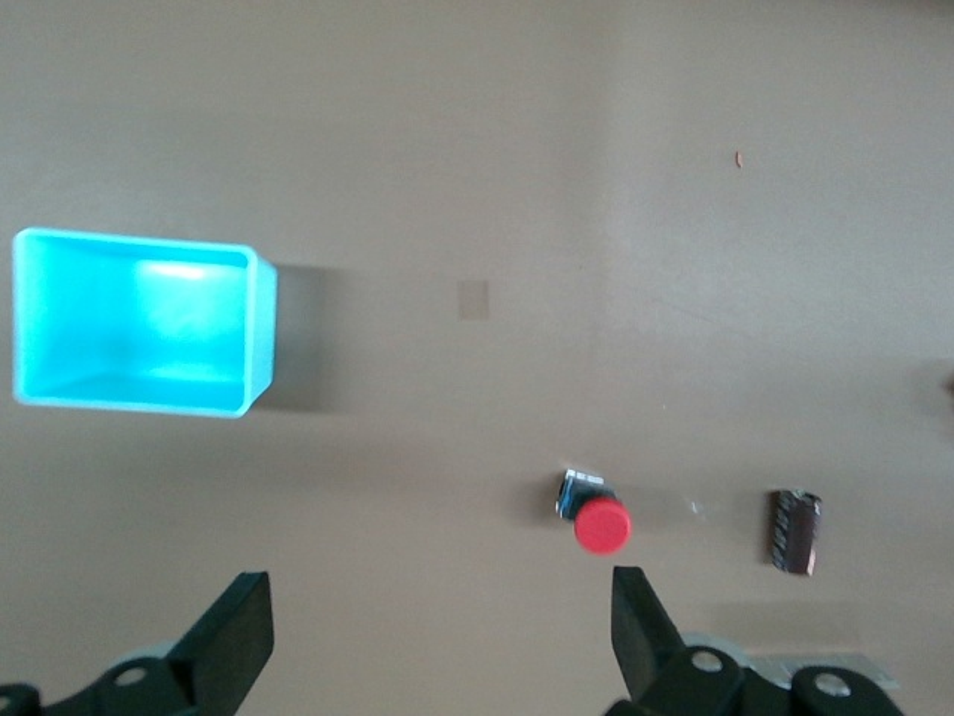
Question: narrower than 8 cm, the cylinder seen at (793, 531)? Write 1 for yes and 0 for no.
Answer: 1

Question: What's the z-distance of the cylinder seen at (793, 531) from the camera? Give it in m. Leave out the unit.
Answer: 0.462

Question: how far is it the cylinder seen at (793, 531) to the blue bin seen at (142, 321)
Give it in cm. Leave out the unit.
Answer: 53.8

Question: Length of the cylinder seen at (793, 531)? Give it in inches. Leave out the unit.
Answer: 2.7

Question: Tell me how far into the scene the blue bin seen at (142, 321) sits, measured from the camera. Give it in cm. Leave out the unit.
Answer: 43.8

